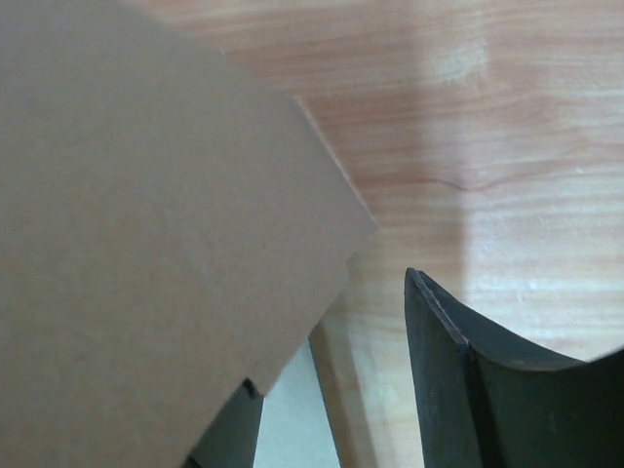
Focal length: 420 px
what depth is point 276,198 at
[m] 0.170
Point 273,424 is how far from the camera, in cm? 18.0
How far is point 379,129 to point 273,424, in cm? 13.0
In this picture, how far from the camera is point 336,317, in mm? 170
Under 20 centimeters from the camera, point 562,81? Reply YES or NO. YES
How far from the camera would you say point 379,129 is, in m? 0.158
